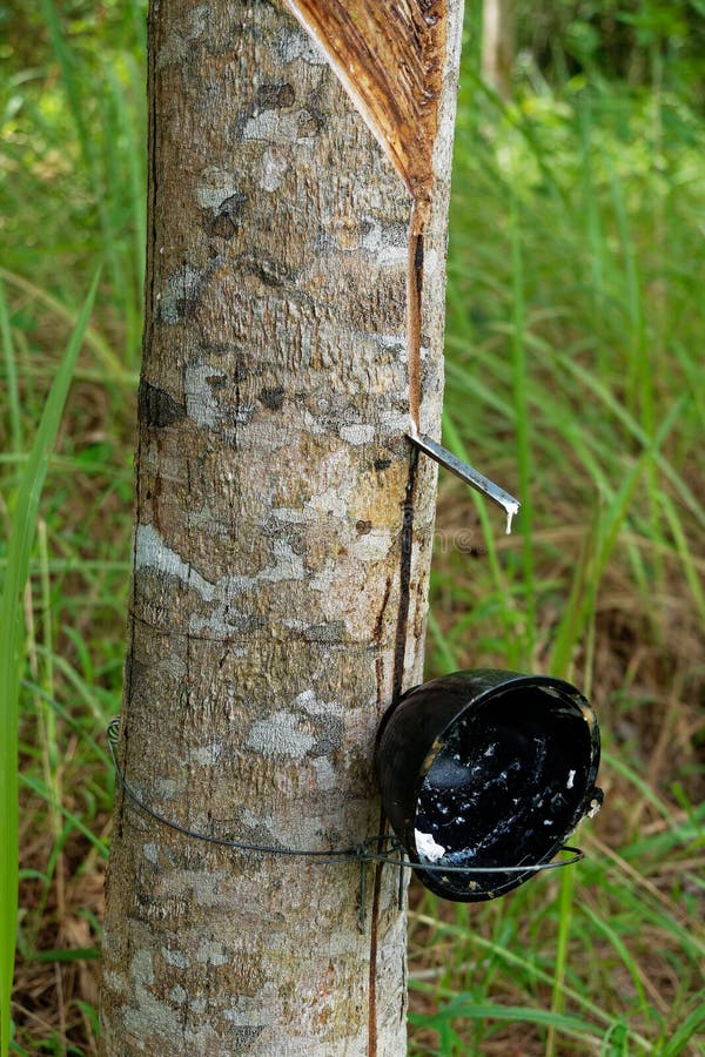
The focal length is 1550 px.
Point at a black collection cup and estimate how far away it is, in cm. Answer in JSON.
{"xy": [487, 776], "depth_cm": 81.8}
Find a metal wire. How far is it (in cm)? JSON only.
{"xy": [329, 854], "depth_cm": 81.7}
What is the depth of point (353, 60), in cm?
75.3
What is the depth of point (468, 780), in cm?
81.5
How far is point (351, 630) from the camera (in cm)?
80.4
